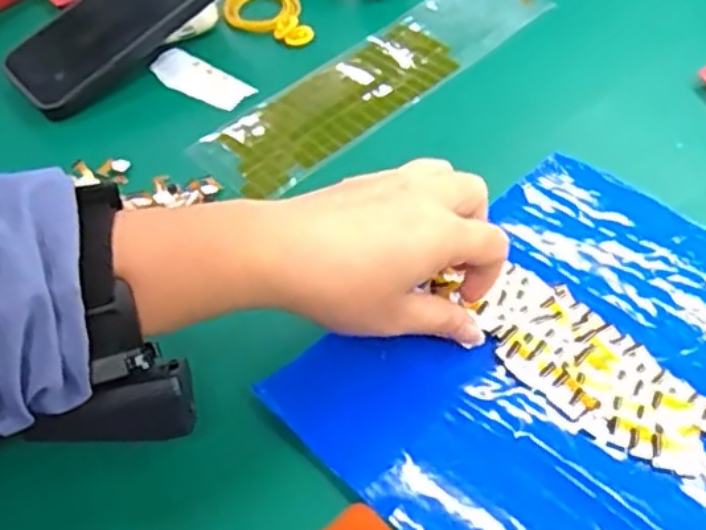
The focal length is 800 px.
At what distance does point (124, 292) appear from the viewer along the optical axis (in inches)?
11.64

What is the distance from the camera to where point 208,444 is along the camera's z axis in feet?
1.151

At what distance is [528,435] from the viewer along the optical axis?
34.8 centimetres

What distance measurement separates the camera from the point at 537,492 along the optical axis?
330mm

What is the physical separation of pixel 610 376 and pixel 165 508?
0.663ft

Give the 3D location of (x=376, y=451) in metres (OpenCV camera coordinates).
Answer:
(0.010, 0.081, 0.349)

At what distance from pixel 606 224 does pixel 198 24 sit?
0.310m

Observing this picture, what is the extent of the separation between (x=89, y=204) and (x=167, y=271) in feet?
0.145

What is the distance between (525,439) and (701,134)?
0.758 feet

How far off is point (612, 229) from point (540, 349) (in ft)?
0.303

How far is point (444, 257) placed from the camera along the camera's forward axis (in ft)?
1.092

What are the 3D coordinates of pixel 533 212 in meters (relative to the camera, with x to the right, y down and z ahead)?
(0.097, -0.028, 0.434)

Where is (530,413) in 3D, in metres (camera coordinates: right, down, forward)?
(0.078, 0.065, 0.355)

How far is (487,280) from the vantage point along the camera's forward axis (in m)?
0.379

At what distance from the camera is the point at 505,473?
338 millimetres

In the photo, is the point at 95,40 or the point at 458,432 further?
the point at 95,40

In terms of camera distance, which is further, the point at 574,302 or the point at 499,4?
the point at 499,4

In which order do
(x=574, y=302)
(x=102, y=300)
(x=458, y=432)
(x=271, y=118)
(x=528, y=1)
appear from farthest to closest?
(x=528, y=1), (x=271, y=118), (x=574, y=302), (x=458, y=432), (x=102, y=300)

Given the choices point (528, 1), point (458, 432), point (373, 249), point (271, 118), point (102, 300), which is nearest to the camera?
point (102, 300)

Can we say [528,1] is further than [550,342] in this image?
Yes

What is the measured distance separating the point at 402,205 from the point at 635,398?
5.22 inches

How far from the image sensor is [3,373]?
273mm

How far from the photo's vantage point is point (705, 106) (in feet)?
1.602
